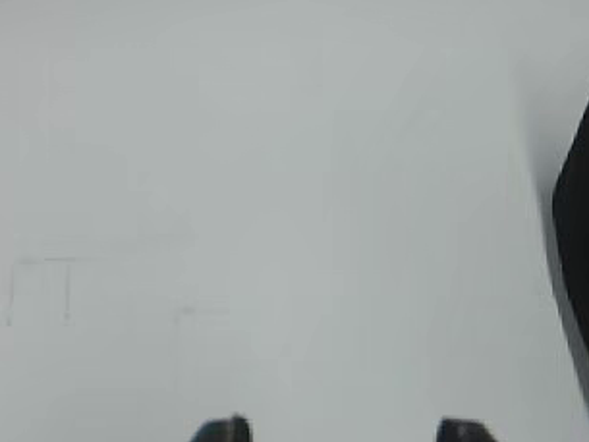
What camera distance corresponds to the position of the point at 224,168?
43.9 centimetres

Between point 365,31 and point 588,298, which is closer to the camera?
point 588,298

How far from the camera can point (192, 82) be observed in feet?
1.554

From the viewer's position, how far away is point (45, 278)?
0.397 m

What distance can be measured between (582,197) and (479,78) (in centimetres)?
11.4

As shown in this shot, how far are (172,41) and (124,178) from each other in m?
0.095

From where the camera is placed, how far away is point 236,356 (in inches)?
14.94

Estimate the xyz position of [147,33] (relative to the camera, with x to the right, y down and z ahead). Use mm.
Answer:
(-76, -97, 496)

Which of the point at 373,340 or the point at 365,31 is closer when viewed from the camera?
the point at 373,340

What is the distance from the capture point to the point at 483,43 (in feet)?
1.629

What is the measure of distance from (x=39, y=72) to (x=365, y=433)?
246 mm

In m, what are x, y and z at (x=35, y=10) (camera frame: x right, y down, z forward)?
(-0.135, -0.110, 0.506)

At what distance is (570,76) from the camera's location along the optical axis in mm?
484

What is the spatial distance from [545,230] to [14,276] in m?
0.231

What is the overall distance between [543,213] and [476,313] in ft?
0.217

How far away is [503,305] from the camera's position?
1.321 ft

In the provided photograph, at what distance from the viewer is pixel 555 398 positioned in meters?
0.377

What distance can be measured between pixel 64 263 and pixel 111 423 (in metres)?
0.079

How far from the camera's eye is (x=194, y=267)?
0.404 metres

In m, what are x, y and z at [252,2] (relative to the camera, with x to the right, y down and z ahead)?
(-0.023, -0.117, 0.512)
